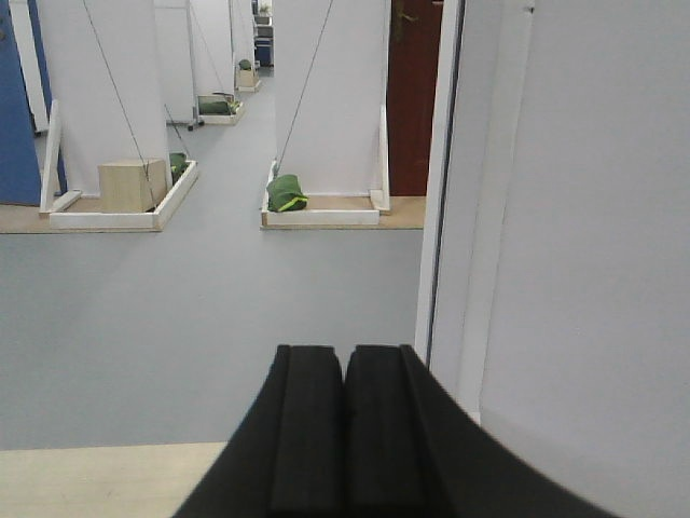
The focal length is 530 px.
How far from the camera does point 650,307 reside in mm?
539

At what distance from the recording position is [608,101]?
502mm

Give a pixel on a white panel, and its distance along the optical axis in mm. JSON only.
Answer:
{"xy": [582, 239], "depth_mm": 529}

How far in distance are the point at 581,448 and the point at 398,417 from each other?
633 mm

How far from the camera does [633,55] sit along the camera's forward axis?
472 mm

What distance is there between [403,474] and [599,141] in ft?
1.712

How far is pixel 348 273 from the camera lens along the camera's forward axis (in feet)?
7.459

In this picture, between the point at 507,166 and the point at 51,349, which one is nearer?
the point at 507,166

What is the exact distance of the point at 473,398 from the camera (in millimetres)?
644

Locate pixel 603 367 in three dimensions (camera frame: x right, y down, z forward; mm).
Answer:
(281, 136, 579)

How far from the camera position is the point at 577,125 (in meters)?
0.524

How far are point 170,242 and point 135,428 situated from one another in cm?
129.8

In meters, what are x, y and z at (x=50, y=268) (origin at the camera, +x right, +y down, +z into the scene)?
(-1.256, 0.115, 2.316)

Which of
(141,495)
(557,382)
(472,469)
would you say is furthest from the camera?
(141,495)

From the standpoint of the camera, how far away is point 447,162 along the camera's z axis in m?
0.538

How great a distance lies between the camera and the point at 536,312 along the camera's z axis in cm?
61.4

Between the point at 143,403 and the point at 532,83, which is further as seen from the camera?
the point at 143,403

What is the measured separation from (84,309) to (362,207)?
5.133 feet
